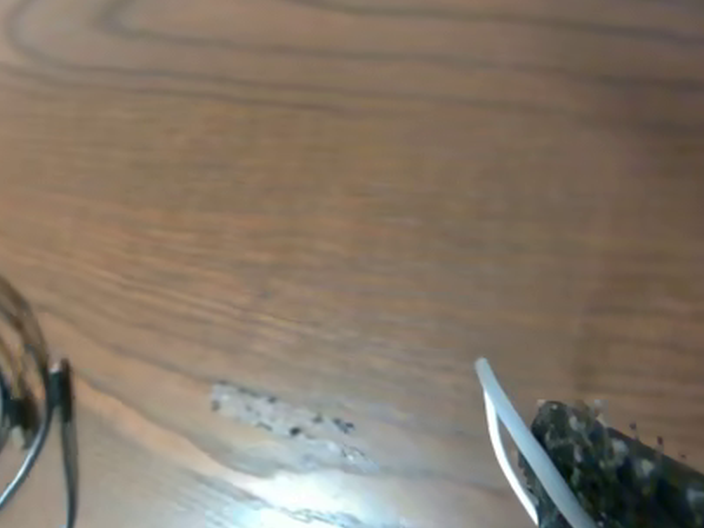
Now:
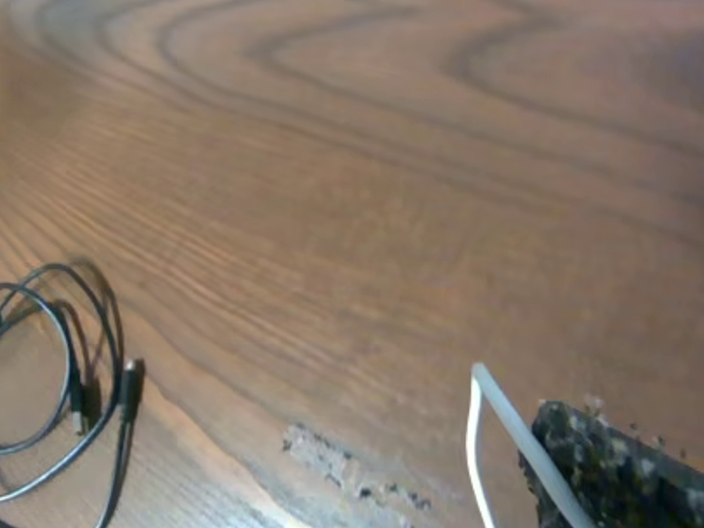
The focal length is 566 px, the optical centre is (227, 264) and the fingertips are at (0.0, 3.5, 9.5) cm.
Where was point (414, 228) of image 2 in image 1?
[285, 162]
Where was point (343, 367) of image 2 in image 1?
[249, 316]
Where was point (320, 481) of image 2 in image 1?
[253, 431]
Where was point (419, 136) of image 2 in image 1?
[272, 68]
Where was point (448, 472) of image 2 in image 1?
[363, 391]
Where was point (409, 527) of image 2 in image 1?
[340, 451]
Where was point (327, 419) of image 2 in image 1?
[246, 369]
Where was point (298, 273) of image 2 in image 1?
[189, 235]
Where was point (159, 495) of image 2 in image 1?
[113, 486]
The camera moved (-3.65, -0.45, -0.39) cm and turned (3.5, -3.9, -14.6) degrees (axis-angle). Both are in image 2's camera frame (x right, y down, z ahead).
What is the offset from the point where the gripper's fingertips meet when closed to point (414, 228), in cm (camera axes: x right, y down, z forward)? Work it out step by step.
Same point in image 1: (285, 162)
Lens distortion: small
Without the rotation = (285, 162) rotated by (-3.5, 3.9, 14.6) degrees = (343, 219)
Disparity in x = 343 - 414 = -71 px
Pixels from centre = 343 - 227 = 116 px
Depth = (focal length × move right - pixels from centre × move ahead) / disparity = (566 × (-3.65) - 116 × (-0.39)) / (-71) = (-2065.9 - (-45.24)) / (-71) = -2020.66 / (-71) = 28.5 cm
Right of the camera = (x - centre x) × depth / focal length = (414 - 227) × 28.5 / 566 = 9.4 cm
Down from the camera = (y - centre y) × depth / focal length = (228 - 264) × 28.5 / 566 = -1.8 cm
From the fingertips = (right, down, depth) - fingertips = (9.4, -1.8, 28.5) - (0.0, 3.5, 9.5) = (9.4, -5.3, 19.0) cm
Between the fingers? no
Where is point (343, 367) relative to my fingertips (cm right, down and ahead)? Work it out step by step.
Same point in image 1: (249, 316)
Lens distortion: small
Without the rotation = (249, 316) rotated by (-3.5, 3.9, 14.6) degrees = (269, 360)
Disparity in x = 269 - 343 = -74 px
Pixels from centre = 269 - 227 = 42 px
Depth = (focal length × move right - pixels from centre × move ahead) / disparity = (566 × (-3.65) - 42 × (-0.39)) / (-74) = (-2065.9 - (-16.38)) / (-74) = -2049.52 / (-74) = 27.7 cm
Right of the camera = (x - centre x) × depth / focal length = (343 - 227) × 27.7 / 566 = 5.7 cm
Down from the camera = (y - centre y) × depth / focal length = (367 - 264) × 27.7 / 566 = 5.0 cm
From the fingertips = (right, down, depth) - fingertips = (5.7, 5.0, 27.7) - (0.0, 3.5, 9.5) = (5.7, 1.5, 18.2) cm
Between the fingers? no
